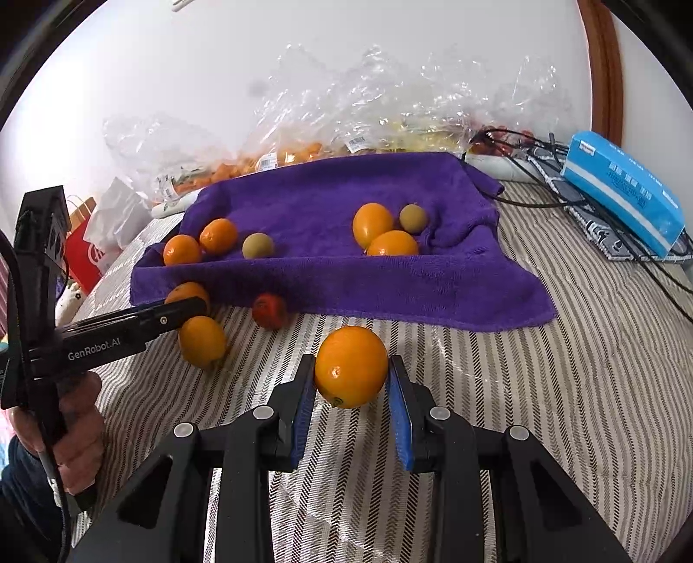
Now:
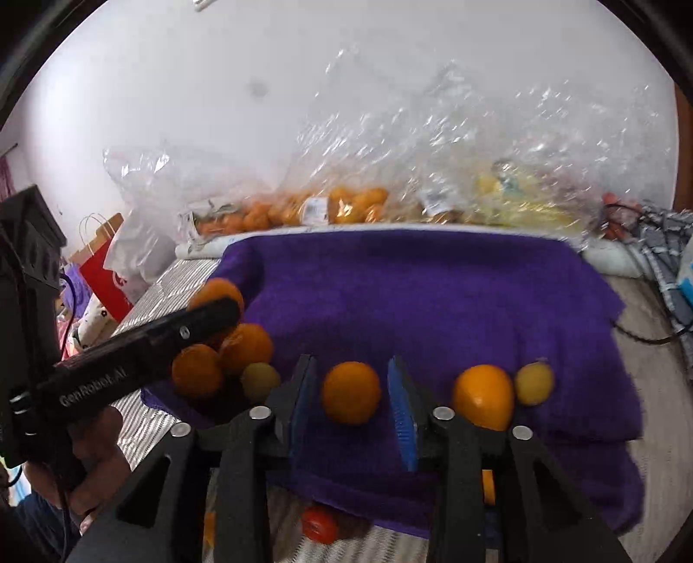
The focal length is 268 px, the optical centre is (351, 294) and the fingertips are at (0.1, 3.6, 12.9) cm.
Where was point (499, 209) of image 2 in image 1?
[404, 143]
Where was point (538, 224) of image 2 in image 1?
[432, 148]
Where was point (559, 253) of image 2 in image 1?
[444, 160]
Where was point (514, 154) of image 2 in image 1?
[418, 106]
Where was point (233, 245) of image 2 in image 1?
[205, 187]
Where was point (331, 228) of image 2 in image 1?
[280, 166]
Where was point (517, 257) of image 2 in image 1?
[414, 166]
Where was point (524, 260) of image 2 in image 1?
[419, 168]
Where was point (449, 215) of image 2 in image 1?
[365, 151]
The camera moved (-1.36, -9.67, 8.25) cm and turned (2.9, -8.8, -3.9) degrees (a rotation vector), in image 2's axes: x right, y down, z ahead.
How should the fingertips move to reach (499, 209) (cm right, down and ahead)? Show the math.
Match in image 1: (404, 143)
Lens distortion: too large to triangulate
Estimated depth ≈ 20.7 cm
Right of the camera ≈ 13.4 cm
Down from the camera ≈ -7.7 cm
Offset = (right, down, depth) − fingertips = (13.4, -7.7, 20.7) − (0.1, 3.6, 12.9) = (13.3, -11.3, 7.8) cm
Between the fingers? no
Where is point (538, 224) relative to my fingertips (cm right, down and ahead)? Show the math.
Match in image 1: (432, 148)
Lens distortion: too large to triangulate
Estimated depth ≈ 18.5 cm
Right of the camera ≈ 16.2 cm
Down from the camera ≈ -6.1 cm
Offset = (right, down, depth) − fingertips = (16.2, -6.1, 18.5) − (0.1, 3.6, 12.9) = (16.1, -9.7, 5.6) cm
Between the fingers? no
